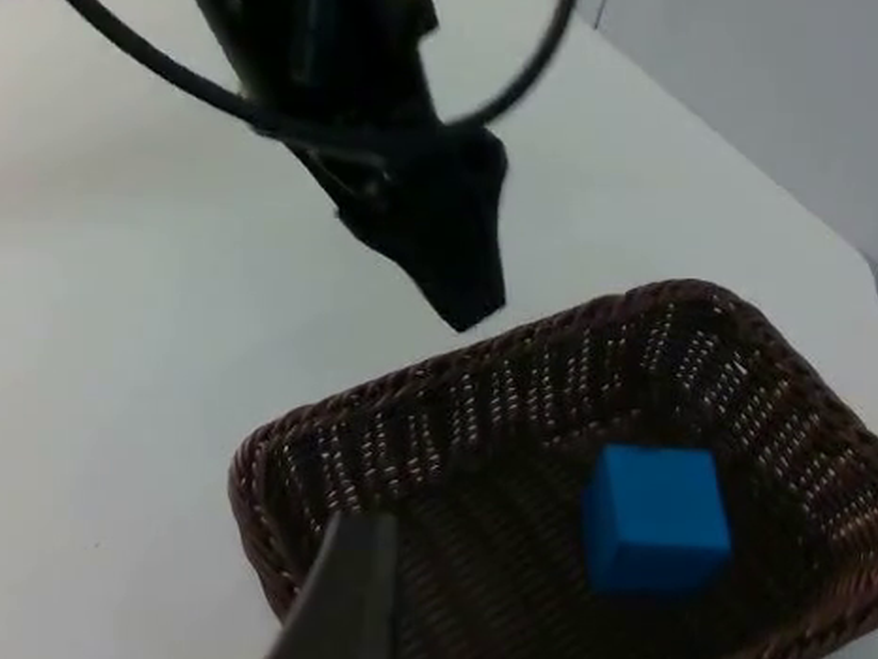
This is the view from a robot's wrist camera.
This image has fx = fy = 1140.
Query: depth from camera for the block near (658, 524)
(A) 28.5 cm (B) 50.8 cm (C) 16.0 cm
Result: B
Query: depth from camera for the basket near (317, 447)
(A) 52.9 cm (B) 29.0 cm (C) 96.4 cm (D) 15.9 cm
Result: A
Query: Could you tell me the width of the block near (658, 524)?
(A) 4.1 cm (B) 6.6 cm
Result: B
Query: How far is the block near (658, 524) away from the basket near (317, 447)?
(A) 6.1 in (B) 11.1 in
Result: A
